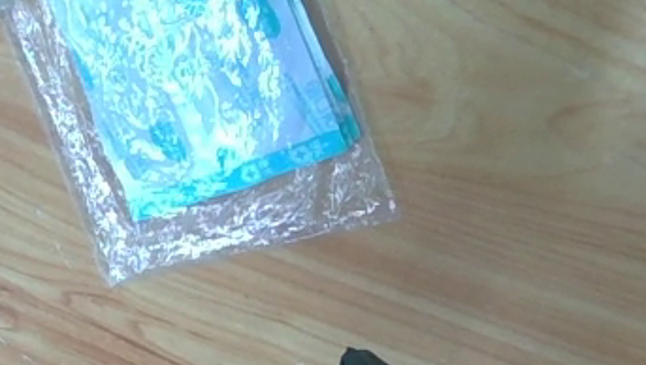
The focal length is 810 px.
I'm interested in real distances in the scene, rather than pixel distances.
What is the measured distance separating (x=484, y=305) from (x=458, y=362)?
19 millimetres

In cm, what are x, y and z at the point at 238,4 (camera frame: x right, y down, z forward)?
(-2.1, -4.2, 19.6)

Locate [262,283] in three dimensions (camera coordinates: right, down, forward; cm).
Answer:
(-1.7, 2.8, 22.7)

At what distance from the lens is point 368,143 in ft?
0.671

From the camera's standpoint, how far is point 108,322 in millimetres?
245

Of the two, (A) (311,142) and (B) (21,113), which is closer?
(A) (311,142)

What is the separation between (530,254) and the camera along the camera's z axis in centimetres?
20.6

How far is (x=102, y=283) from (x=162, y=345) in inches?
1.05

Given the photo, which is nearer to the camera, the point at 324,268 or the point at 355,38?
the point at 355,38

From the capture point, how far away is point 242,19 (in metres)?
0.197

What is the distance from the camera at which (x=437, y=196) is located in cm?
20.7

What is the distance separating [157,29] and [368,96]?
0.055 metres

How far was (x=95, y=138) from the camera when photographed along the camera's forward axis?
22.2 cm

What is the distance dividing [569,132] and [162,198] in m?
0.102

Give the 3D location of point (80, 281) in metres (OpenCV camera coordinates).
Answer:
(-0.075, 0.031, 0.242)

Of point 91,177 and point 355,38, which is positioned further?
point 91,177

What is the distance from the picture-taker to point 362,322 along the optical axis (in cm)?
22.3

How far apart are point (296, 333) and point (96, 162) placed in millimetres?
74

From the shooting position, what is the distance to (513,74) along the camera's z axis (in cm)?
19.4

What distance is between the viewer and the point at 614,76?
0.620ft

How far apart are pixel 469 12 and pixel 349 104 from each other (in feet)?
0.112
